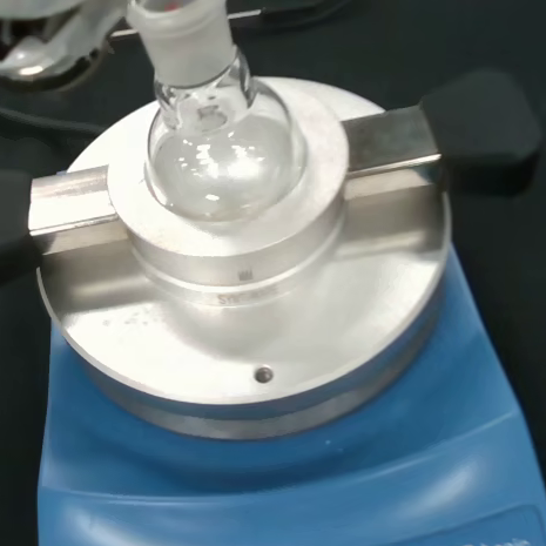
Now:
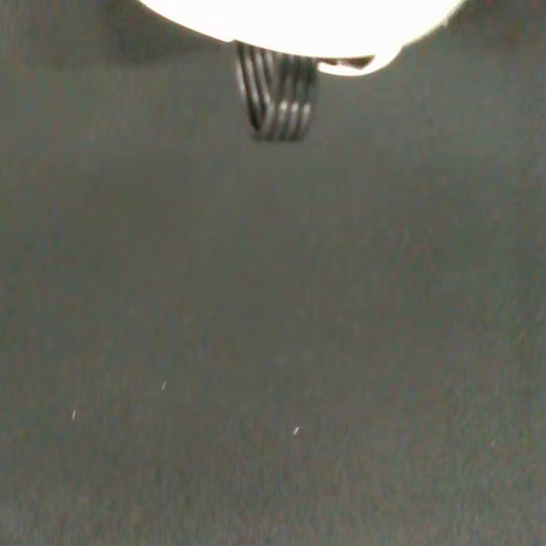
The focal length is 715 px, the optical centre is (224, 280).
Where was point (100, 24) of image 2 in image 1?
out of view
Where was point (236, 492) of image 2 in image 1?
out of view
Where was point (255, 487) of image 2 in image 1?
out of view
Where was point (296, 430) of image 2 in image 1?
out of view
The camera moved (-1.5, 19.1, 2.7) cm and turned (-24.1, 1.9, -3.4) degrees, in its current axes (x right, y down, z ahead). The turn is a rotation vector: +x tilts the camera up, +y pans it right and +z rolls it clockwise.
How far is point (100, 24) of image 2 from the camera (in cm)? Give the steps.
Match in image 1: out of view, so can't triangulate
Depth by eye ≈ 25.3 cm
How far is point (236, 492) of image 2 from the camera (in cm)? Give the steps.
Match in image 1: out of view, so can't triangulate
Depth by eye ≈ 22.2 cm
